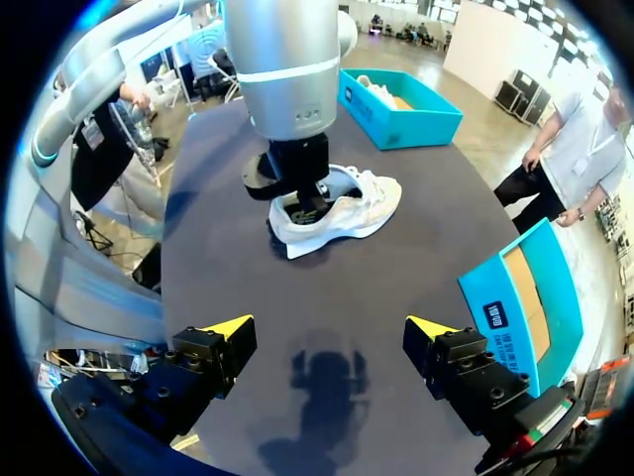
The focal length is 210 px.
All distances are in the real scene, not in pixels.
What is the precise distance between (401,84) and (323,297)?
2.937ft

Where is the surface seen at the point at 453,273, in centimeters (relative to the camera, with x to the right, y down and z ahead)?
(27.0, 6.5, 40.1)

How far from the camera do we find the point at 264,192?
24.9 centimetres

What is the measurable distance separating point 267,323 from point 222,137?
62.2cm

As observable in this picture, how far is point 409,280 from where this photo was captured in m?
0.393

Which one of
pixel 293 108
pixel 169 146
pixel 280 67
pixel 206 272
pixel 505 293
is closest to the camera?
pixel 280 67

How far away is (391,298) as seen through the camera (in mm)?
376

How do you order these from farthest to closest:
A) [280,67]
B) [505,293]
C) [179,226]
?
[179,226] → [505,293] → [280,67]

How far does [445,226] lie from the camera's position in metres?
0.451

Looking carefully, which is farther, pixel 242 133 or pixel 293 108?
pixel 242 133

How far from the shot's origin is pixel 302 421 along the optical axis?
268 millimetres

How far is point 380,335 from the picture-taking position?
13.61 inches

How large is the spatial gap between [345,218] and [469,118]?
3308 mm

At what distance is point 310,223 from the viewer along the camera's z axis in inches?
14.57

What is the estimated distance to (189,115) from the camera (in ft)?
6.932

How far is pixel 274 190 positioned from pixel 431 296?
0.348 metres

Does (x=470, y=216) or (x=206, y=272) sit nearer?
(x=206, y=272)

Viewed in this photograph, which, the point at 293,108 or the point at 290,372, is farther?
the point at 290,372

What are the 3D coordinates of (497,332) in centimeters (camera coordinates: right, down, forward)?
(32.5, 17.3, 28.1)

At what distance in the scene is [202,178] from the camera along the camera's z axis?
497 mm

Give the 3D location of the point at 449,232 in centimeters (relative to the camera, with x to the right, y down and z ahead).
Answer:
(28.5, -2.7, 44.5)

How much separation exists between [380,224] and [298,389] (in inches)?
14.15

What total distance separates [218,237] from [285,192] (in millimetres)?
254
